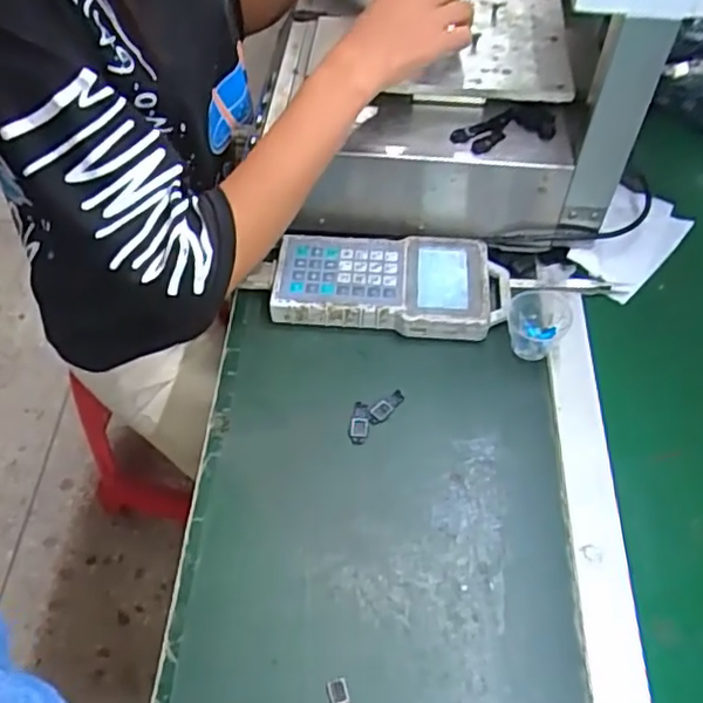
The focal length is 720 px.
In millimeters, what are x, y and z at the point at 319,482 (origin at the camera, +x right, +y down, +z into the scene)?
(-27, 108, 592)

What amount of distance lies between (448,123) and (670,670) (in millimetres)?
504

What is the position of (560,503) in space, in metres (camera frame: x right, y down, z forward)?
(0.169, 0.123, 0.583)

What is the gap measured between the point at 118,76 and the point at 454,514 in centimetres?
48.0

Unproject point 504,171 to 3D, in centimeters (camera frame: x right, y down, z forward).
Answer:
(14.2, -16.7, 67.5)

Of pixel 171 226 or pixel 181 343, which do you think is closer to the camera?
pixel 171 226

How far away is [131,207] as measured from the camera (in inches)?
23.62

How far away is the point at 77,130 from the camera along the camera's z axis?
0.570 meters

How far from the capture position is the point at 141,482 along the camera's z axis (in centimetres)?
123.3

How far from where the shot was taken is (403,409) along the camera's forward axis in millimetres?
632

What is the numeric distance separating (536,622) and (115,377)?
53.3cm

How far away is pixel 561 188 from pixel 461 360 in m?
0.185

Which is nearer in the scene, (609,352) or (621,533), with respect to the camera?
(621,533)

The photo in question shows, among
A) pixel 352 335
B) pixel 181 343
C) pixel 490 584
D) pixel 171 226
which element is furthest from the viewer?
pixel 181 343

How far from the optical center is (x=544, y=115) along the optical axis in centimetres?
68.2

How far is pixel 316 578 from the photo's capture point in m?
0.542

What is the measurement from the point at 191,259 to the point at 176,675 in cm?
31.6

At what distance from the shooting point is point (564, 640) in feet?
1.685

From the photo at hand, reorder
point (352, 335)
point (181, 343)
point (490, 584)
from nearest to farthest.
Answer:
1. point (490, 584)
2. point (352, 335)
3. point (181, 343)

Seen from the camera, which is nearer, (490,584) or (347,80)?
(490,584)

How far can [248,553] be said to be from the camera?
1.808ft

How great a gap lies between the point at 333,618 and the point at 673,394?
14.30 inches

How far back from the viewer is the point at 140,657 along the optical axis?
3.864 feet
